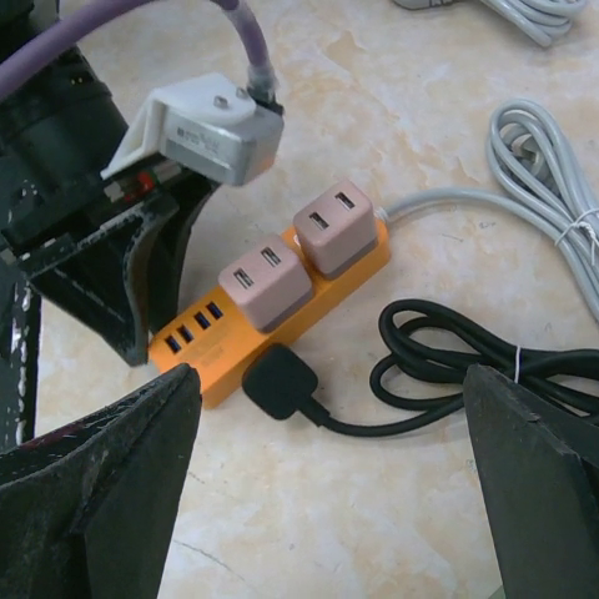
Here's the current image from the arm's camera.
Which direction in the image, down or up, should the orange power strip at (211, 342) be moved toward the plug at (336, 230)? -> up
Using the plug at (336, 230) as the anchor, say whether the orange power strip at (211, 342) is right or left of it in the image. -> left
